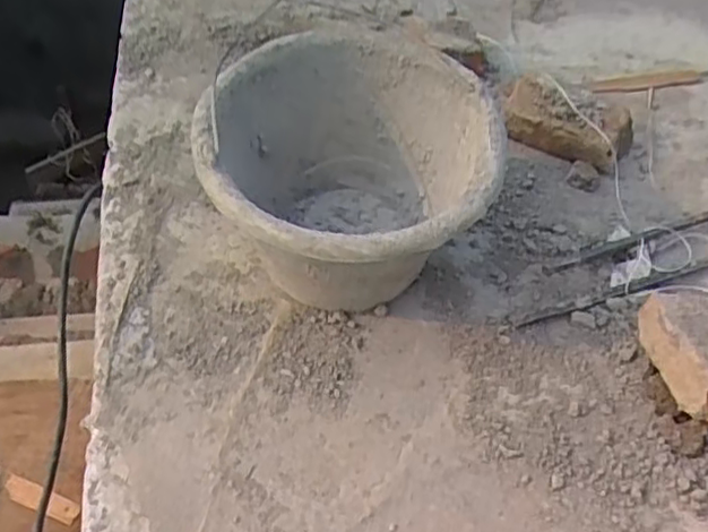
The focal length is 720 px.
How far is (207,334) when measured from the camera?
65.2cm

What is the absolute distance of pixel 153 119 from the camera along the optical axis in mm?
874

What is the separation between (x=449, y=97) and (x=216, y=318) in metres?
0.30

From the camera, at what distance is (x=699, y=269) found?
69.1 cm

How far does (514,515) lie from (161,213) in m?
0.45

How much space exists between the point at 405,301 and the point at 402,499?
19.4cm

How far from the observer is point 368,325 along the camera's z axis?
66.3cm

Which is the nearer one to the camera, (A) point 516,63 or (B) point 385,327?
(B) point 385,327

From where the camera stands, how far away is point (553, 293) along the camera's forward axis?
667 mm

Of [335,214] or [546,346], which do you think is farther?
[335,214]

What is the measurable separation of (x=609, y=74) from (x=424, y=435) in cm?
56.5

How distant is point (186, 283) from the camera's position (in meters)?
0.69

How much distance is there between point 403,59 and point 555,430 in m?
0.38

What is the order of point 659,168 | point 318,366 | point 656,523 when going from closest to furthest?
point 656,523
point 318,366
point 659,168

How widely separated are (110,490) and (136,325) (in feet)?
0.51

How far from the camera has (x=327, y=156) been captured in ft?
2.49

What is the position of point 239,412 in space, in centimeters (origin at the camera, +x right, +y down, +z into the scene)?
(-9.6, 12.2, 60.2)

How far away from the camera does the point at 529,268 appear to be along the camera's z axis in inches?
27.52

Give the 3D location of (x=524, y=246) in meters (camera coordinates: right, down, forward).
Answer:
(0.171, -0.020, 0.723)

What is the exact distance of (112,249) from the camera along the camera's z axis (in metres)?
0.72

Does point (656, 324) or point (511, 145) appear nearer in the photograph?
point (656, 324)

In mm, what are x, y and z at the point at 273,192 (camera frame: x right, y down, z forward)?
(-83, -75, 739)

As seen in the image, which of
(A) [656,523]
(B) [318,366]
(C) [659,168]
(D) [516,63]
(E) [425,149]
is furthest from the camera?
(D) [516,63]
